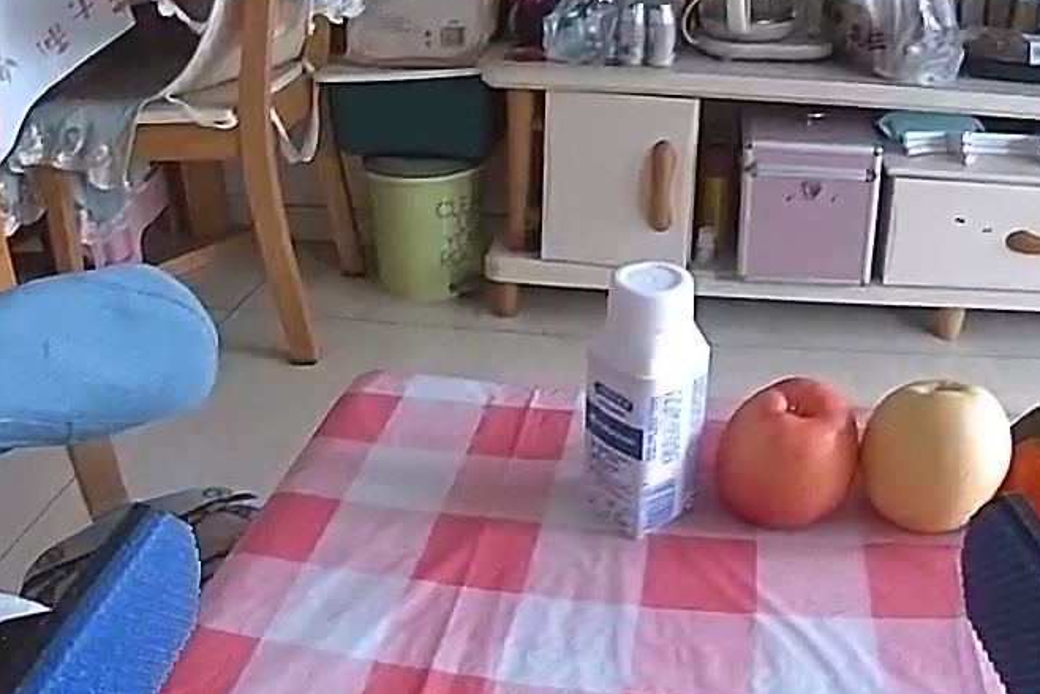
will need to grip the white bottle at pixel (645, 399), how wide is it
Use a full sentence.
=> A gripper closing on the white bottle at pixel (645, 399) needs an opening of about 0.061 m.
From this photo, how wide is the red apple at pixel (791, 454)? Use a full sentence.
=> The red apple at pixel (791, 454) is approximately 0.076 m in width.
